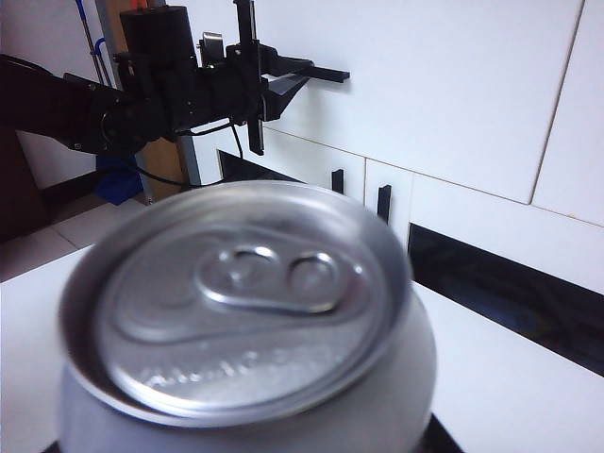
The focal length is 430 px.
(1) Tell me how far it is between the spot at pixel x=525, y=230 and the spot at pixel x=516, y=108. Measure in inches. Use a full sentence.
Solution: A straight line from the spot at pixel x=525, y=230 to the spot at pixel x=516, y=108 would be 5.0 inches long.
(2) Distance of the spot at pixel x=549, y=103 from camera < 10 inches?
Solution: Nope.
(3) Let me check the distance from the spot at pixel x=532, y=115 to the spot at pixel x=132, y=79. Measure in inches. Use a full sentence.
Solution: The estimated distance from the spot at pixel x=132, y=79 to the spot at pixel x=532, y=115 is 14.4 inches.
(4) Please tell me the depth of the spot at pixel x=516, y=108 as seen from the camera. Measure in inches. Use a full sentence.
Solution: The spot at pixel x=516, y=108 lies at roughly 15.8 inches from the camera.
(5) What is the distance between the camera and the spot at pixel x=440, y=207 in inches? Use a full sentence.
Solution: In camera coordinates, the spot at pixel x=440, y=207 has a depth of 19.9 inches.
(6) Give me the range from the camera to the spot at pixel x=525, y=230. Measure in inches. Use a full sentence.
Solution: In camera coordinates, the spot at pixel x=525, y=230 has a depth of 17.6 inches.
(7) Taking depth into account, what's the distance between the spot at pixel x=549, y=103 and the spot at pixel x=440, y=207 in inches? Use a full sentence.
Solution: Measured in 3D, the distance from the spot at pixel x=549, y=103 to the spot at pixel x=440, y=207 is 6.4 inches.
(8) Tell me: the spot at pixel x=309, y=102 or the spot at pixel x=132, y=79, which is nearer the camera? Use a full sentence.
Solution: The spot at pixel x=309, y=102 and the spot at pixel x=132, y=79 differ in depth, and the closer of them is the spot at pixel x=132, y=79.
